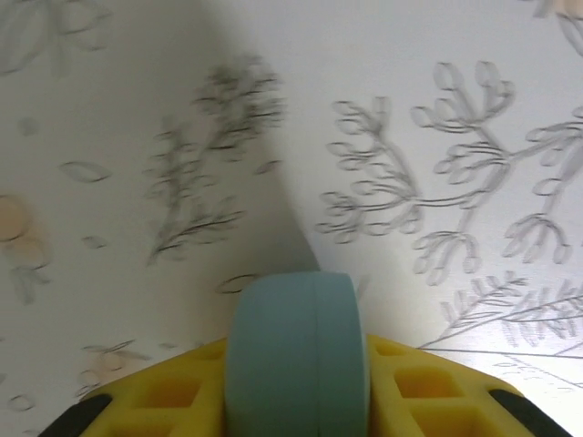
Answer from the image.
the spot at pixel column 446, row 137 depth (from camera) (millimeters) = 82
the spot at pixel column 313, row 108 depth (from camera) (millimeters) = 79
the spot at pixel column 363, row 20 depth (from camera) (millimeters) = 74
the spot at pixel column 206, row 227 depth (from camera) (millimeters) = 87
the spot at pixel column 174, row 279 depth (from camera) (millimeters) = 92
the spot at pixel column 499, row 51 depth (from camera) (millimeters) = 76
